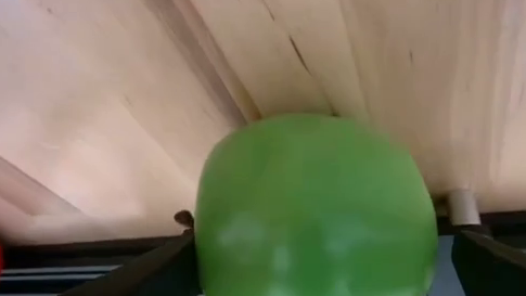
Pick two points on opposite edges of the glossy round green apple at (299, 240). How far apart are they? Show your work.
True size ≈ 7.2 cm
Edge pixels: (195, 240), (437, 240)
Size in the image = 437 - 195 = 242 px
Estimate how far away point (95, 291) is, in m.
0.07
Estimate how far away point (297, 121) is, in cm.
10.7
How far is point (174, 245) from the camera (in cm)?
9.2
